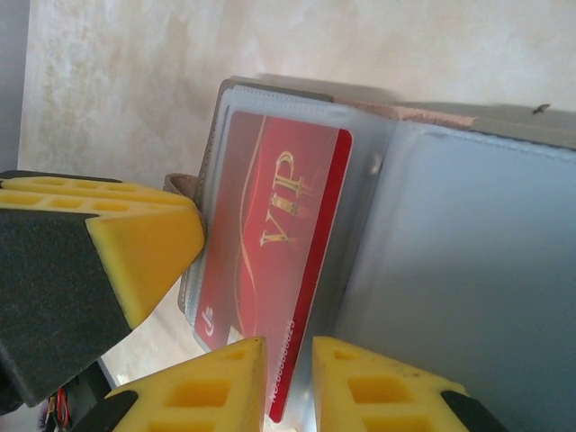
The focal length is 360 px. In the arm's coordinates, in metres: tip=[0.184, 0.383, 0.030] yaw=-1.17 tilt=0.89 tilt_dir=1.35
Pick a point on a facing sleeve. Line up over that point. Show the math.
Facing sleeve: pixel (469, 269)
Going straight down, the gripper lands at: (308, 347)
Gap right in the image ≈ 0.039 m
Gap up in the image ≈ 0.024 m
Image right, in the arm's axes = (cos(yaw), sin(yaw)) = (cos(-1.17), sin(-1.17)) = (0.390, -0.921)
Image up, in the arm's axes = (-sin(yaw), cos(yaw)) = (0.921, 0.390)
Move = gap right × image right + gap up × image up = 0.039 × (0.390, -0.921) + 0.024 × (0.921, 0.390) = (0.037, -0.027) m
Target = tip + move = (0.184, 0.383) + (0.037, -0.027) = (0.221, 0.356) m
Length of the move = √(0.037² + (-0.027)²) = 0.046 m
Lined up before the move (within 0.02 m)? 0.046 ≥ 0.02, so no
